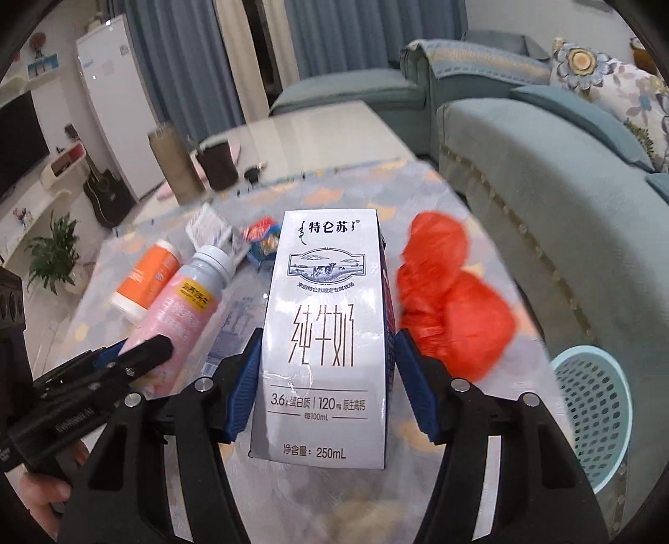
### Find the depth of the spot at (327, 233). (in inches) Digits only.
5.2

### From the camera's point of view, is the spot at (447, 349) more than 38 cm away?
No.

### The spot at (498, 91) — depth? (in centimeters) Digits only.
70.1

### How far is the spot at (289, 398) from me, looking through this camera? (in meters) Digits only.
0.094

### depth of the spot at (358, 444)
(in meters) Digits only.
0.082

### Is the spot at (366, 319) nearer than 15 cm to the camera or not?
Yes.

